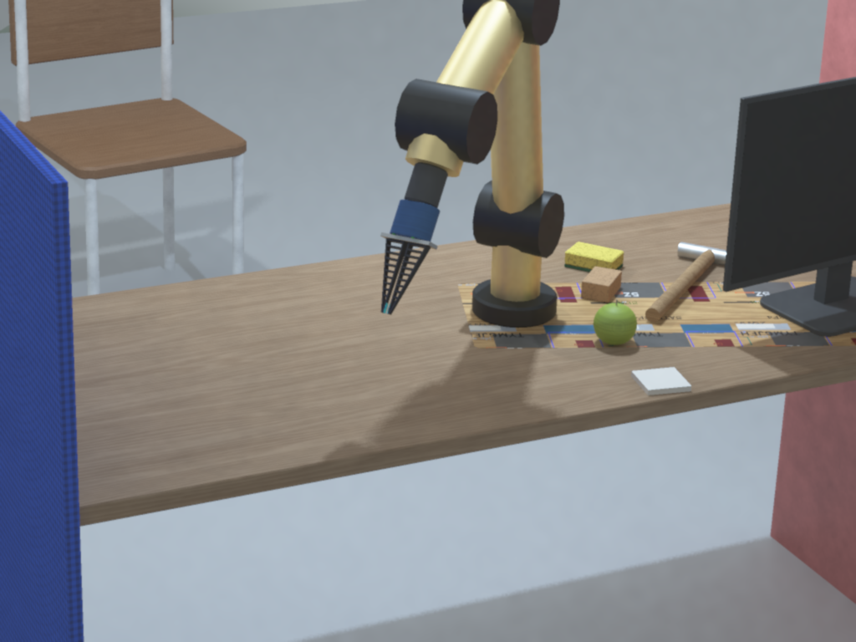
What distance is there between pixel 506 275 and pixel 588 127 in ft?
11.29

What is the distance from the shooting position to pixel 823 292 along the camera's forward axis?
3.53 metres

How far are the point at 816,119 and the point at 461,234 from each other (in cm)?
259.0

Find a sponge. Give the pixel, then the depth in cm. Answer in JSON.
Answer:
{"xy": [593, 257], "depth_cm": 364.9}

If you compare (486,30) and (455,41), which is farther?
(455,41)

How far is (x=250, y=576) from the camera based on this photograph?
4163 millimetres

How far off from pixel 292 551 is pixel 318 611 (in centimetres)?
23.4

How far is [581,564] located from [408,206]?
1.40 metres

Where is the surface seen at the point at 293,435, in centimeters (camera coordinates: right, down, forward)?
(-18.9, 16.2, 305.2)

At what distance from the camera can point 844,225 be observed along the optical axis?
3.48 metres

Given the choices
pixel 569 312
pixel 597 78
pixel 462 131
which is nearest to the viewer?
pixel 462 131

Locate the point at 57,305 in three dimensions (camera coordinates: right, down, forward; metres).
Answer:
(-0.464, -0.019, 2.704)

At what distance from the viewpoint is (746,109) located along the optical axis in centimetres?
327.1

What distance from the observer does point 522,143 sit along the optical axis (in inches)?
130.36

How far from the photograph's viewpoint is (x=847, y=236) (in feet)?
11.47

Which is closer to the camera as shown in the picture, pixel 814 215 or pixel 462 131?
pixel 462 131

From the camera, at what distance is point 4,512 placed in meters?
3.14

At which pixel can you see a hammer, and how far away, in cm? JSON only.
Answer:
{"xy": [686, 277], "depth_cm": 358.8}

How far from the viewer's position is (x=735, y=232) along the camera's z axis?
3350 millimetres
